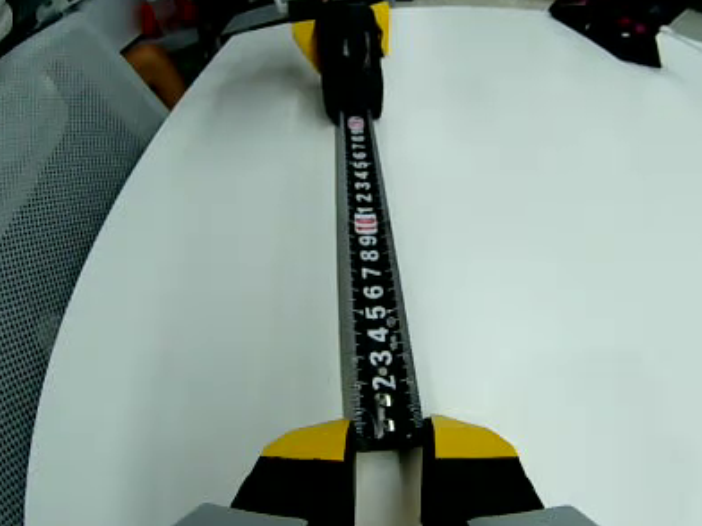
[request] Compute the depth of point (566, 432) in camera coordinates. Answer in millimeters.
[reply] 121
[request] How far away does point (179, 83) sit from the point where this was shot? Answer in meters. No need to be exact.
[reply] 0.96
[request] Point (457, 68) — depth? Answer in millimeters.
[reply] 321
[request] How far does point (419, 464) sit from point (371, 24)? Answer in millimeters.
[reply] 265
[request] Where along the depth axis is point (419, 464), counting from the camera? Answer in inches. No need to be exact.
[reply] 5
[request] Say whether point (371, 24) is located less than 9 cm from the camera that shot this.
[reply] No
